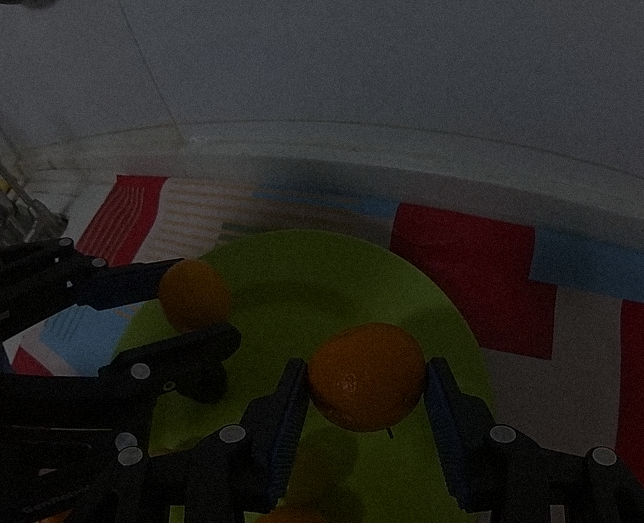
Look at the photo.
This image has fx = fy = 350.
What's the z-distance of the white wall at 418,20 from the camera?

0.133 m.

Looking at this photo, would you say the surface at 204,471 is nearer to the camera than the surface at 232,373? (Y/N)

Y.

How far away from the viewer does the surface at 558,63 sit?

0.117 m.

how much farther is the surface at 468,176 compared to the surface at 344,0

0.045 m.

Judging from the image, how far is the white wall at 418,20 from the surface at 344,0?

0.037 m.

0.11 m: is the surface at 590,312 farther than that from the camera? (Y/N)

Y.

